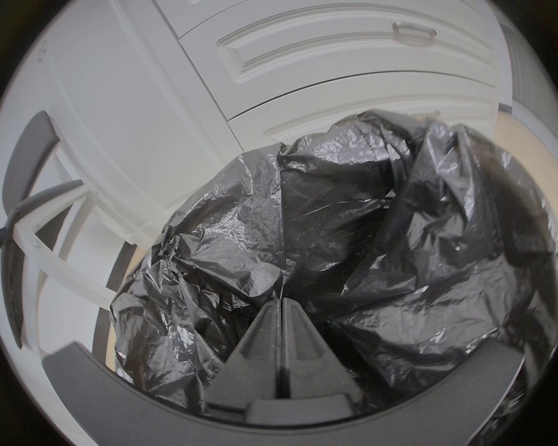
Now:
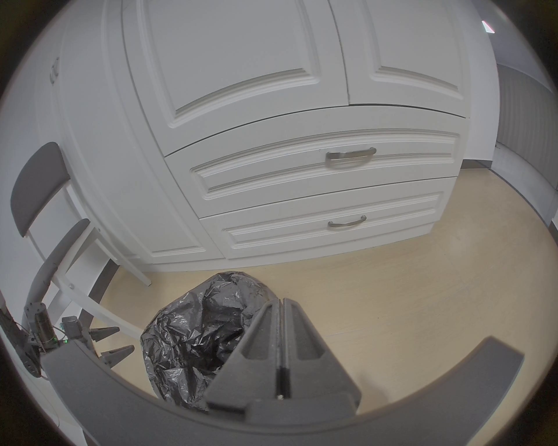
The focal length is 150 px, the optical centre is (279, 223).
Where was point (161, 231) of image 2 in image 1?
[172, 163]
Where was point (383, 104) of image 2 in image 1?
out of view
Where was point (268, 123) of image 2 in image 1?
out of view
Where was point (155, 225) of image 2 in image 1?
[164, 156]
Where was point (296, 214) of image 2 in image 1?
[365, 97]
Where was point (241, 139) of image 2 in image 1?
[289, 0]
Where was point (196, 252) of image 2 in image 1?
hidden
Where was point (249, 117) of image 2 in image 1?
out of view
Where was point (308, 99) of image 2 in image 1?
out of view
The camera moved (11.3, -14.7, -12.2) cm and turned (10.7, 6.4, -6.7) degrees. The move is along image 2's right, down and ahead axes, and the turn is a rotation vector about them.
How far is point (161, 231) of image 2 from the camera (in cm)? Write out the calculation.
In image 1: (172, 163)
Lens distortion: too large to triangulate
Estimated depth ≈ 42.2 cm
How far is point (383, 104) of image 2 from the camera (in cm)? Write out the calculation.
In image 1: out of view, so can't triangulate
Estimated depth ≈ 20.9 cm
